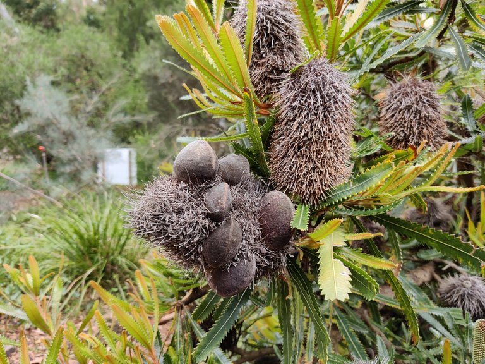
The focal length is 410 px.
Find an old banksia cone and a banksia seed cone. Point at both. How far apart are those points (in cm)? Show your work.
Old banksia cone: pixel (211, 218), depth ≈ 27.3 cm
Banksia seed cone: pixel (312, 131), depth ≈ 29.5 cm
Difference in the image plane ≈ 9.3 cm
Depth difference = 29.5 − 27.3 = 2.2 cm
Distance = √(difference in the image plane² + depth difference²) = √(9.3² + 2.2²) = 9.6 cm
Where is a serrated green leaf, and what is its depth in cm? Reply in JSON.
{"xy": [396, 289], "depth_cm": 32.4}
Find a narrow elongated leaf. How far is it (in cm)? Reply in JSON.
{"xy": [311, 306], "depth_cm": 31.1}
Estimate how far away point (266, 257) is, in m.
0.30
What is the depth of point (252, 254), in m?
0.28
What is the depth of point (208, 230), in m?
0.27
